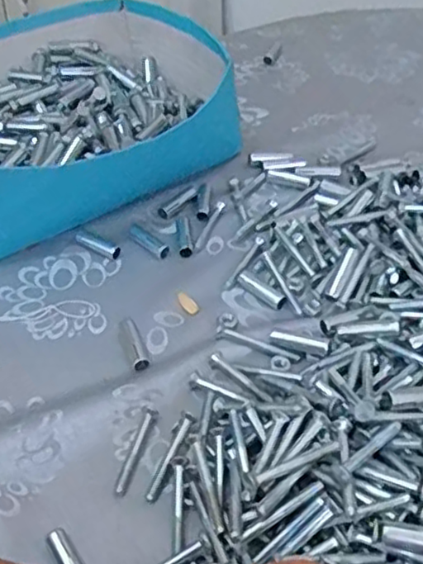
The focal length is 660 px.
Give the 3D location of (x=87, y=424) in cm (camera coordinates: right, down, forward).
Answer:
(-7.6, 8.7, 40.1)

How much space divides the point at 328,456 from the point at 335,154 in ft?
1.082

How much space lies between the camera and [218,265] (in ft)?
1.668

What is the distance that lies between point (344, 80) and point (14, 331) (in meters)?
0.451

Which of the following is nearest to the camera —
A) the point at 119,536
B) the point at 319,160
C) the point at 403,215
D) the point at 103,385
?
the point at 119,536

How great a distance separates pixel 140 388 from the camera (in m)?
0.419

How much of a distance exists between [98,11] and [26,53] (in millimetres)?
87

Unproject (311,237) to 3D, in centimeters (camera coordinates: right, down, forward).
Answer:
(7.6, -3.5, 52.0)

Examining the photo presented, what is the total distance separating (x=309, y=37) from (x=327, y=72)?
89mm

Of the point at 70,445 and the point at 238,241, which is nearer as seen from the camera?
the point at 70,445

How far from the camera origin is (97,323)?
46.5 cm

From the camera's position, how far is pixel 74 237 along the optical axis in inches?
20.79

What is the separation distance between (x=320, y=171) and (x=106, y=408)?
297 mm

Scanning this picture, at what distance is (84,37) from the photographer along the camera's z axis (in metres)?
0.662

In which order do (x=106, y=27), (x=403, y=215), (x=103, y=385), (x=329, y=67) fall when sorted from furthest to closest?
(x=329, y=67)
(x=106, y=27)
(x=403, y=215)
(x=103, y=385)

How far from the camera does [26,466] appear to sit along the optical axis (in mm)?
379

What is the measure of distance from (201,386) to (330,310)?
11.2 cm

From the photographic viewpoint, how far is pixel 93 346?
450mm

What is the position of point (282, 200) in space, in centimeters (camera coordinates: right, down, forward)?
(5.9, -6.9, 56.1)

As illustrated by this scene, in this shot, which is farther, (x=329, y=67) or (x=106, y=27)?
(x=329, y=67)

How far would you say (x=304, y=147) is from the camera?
2.054 ft

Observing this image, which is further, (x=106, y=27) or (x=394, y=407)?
(x=106, y=27)

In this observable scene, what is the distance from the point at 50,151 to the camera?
522mm
